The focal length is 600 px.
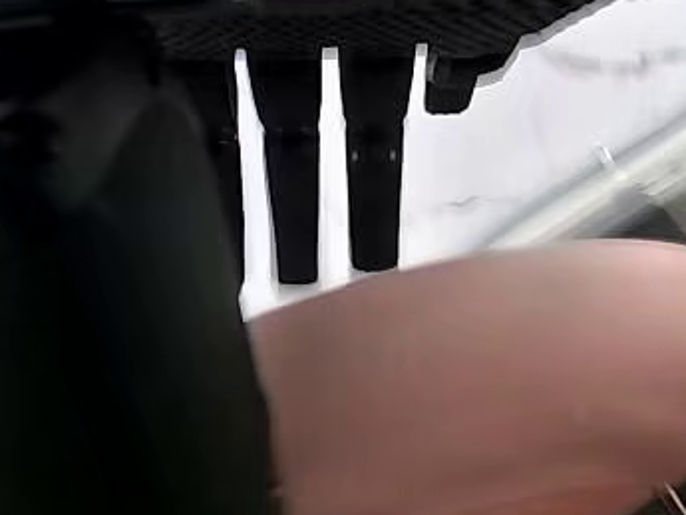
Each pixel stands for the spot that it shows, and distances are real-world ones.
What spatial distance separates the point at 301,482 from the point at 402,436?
1.7 centimetres

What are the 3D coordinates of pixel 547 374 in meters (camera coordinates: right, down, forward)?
(0.033, 0.019, 0.099)

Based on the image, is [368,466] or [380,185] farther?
[380,185]

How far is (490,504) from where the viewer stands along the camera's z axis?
0.351ft

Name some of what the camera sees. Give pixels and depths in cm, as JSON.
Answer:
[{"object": "cup", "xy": [514, 392], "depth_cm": 9.8}]

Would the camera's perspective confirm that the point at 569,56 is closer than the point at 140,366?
No

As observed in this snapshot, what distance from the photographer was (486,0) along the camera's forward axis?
6.4 cm

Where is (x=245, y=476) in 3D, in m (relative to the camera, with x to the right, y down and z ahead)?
(-0.011, 0.025, 0.070)

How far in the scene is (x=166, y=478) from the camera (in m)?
0.06

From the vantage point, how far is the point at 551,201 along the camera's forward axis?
404mm

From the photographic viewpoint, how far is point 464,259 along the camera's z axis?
10.2cm

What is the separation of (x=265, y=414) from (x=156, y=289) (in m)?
0.03

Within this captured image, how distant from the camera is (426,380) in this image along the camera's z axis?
0.10 metres

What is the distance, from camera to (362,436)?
96 mm

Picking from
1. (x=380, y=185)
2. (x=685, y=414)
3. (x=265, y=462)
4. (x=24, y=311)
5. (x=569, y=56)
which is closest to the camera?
(x=24, y=311)

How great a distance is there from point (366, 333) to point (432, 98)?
0.274ft

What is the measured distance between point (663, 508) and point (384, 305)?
105 millimetres

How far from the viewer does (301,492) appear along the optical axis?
3.77 inches
